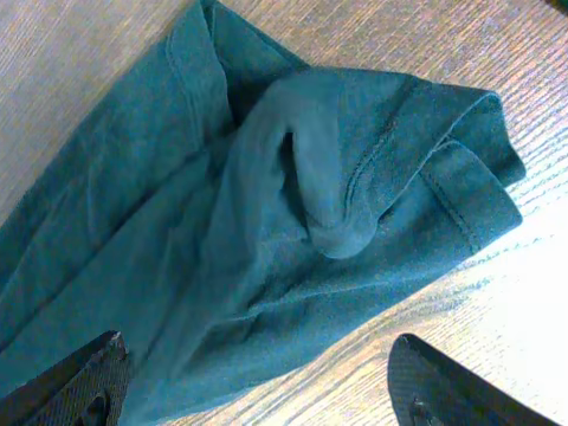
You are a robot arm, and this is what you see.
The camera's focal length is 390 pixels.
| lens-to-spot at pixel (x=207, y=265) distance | 207 millimetres |
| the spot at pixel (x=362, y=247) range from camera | 190 millimetres |
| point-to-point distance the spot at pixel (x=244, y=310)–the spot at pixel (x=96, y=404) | 126 millimetres |
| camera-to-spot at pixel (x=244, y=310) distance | 202 millimetres |
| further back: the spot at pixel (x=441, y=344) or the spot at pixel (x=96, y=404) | the spot at pixel (x=441, y=344) |
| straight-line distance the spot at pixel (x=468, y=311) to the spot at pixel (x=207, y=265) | 134 millimetres |
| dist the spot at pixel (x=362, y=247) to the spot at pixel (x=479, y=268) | 57 millimetres |
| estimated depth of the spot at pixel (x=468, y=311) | 194 millimetres |
